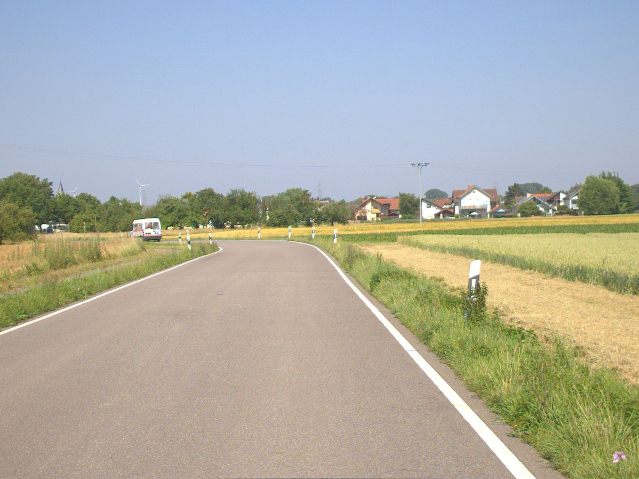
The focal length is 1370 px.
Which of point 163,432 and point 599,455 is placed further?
point 163,432

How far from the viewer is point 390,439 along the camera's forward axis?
940cm

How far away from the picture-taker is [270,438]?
9.45 metres

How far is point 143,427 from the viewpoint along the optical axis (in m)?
9.91

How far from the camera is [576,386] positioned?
1062cm

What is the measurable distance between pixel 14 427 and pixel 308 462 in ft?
9.11

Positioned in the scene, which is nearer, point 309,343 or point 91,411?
point 91,411

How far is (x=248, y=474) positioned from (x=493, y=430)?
254 cm

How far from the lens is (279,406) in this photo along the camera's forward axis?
11006mm

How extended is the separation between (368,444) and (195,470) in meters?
1.57

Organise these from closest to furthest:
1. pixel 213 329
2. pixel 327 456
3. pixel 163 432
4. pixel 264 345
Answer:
pixel 327 456 → pixel 163 432 → pixel 264 345 → pixel 213 329

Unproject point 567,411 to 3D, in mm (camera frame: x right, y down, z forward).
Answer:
(1706, 1178, 9429)

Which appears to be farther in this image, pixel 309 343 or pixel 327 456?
pixel 309 343

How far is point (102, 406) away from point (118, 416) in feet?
2.14

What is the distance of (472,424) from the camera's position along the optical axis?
10122 mm

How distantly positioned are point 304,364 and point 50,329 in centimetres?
730

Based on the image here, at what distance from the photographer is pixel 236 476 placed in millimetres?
8083

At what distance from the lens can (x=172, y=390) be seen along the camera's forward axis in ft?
39.4

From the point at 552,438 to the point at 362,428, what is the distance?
1.44 m

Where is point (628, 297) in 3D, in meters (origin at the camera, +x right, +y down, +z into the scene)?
(7.09, 1.33, 31.42)

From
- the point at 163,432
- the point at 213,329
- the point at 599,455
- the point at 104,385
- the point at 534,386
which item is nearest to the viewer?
the point at 599,455

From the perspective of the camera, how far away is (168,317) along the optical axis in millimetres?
21186

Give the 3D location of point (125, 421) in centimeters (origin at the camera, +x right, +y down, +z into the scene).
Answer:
(-146, 136, 1029)
